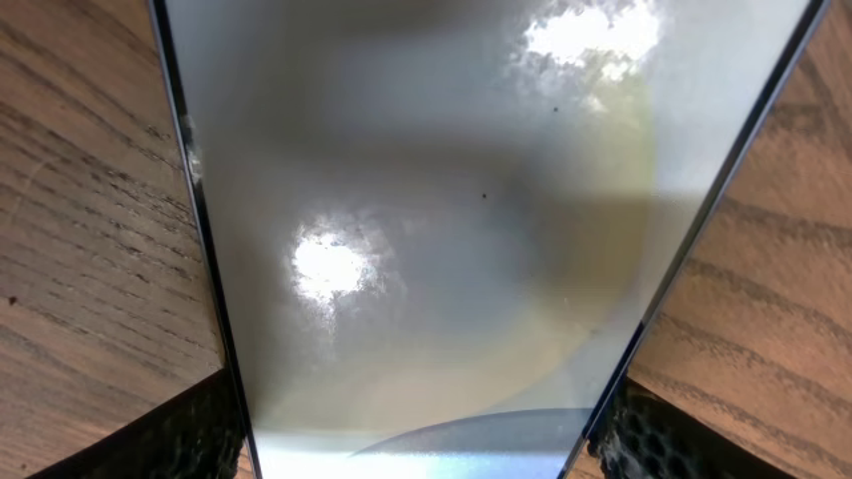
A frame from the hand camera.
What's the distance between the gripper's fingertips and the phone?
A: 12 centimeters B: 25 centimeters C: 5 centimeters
C
